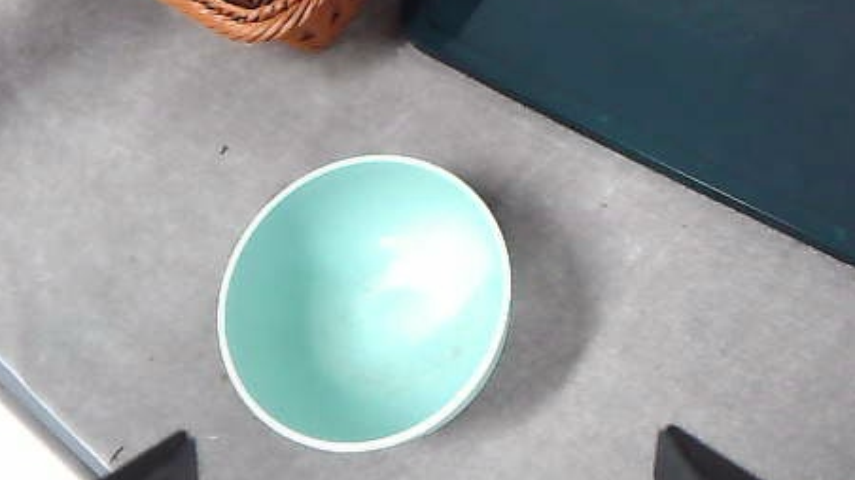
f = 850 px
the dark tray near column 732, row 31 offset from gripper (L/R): Right: 13.7 centimetres.
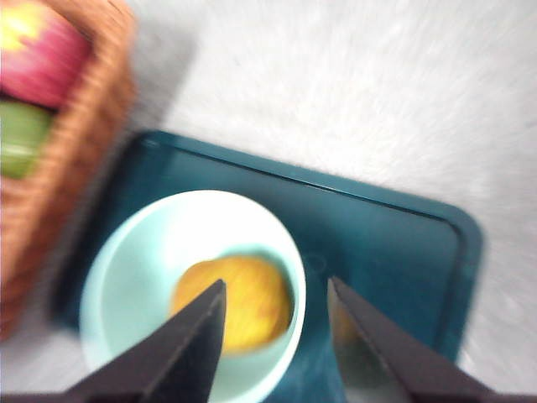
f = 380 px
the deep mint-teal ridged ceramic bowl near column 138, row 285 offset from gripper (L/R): Left: 8.4 centimetres.
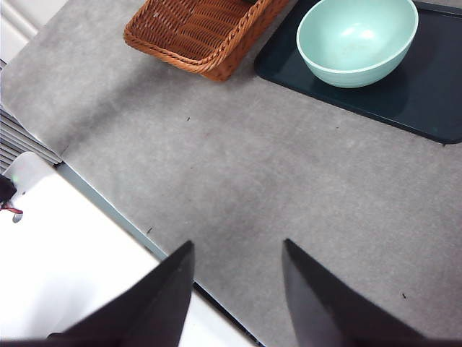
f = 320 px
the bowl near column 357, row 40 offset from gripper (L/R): Right: 14.5 centimetres.
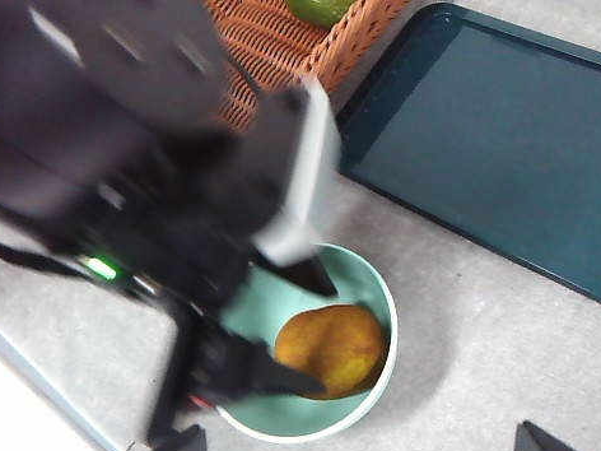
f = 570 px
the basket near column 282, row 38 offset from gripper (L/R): Left: 6.6 centimetres.
